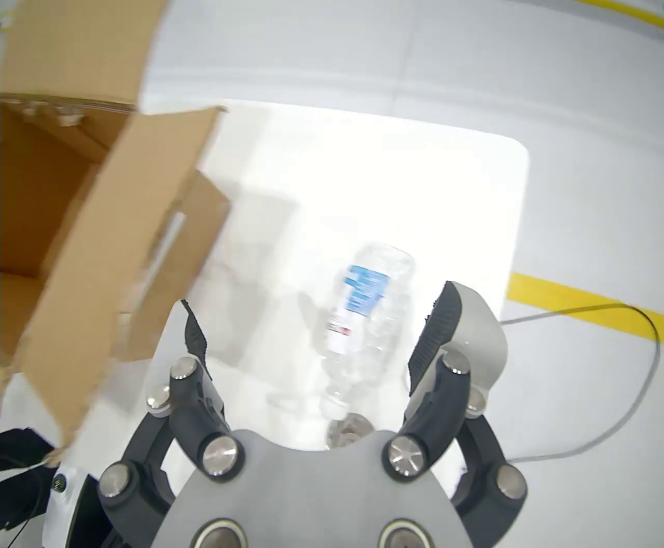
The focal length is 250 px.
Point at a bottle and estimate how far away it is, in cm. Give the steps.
Location: (372, 299)
Edge pixels: (337, 420), (387, 245)
Span in pixels = sqrt((387 - 337)^2 + (420 - 245)^2) = 182 px
Actual span ≈ 17.8 cm
Depth = focal length * actual span / span in pixels = 250 * 17.8 / 182 = 24.5 cm
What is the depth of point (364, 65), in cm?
115.7
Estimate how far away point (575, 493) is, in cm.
62.6
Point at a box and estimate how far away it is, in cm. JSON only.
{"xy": [111, 221], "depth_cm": 15.7}
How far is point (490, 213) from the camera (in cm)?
28.9
